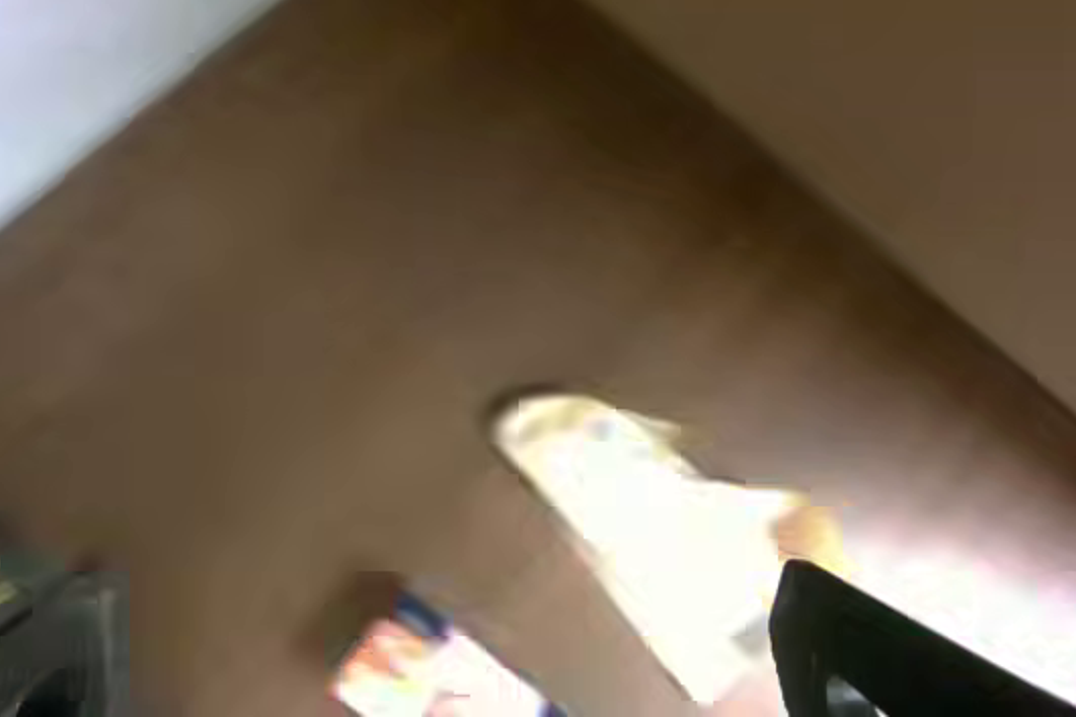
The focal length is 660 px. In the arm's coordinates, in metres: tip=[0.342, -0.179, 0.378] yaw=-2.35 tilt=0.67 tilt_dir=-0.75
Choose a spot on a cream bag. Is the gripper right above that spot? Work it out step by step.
Cream bag: pixel (657, 525)
Going straight down, the gripper lands at: (463, 528)
Offset right in the picture ≈ 0.136 m
Offset up in the picture ≈ 0.003 m
Picture right, in the arm's axes = (cos(yaw), sin(yaw)) = (cos(-2.35), sin(-2.35)) = (-0.703, -0.711)
Picture up, in the arm's axes = (-sin(yaw), cos(yaw)) = (0.711, -0.703)
Move = offset right × picture right + offset up × picture up = 0.136 × (-0.703, -0.711) + 0.003 × (0.711, -0.703) = (-0.093, -0.099) m
New position = tip + move = (0.342, -0.179) + (-0.093, -0.099) = (0.249, -0.278) m
Distance to move = √((-0.093)² + (-0.099)²) = 0.136 m
Lined up (within 0.02 m)? 0.136 ≥ 0.02, so no
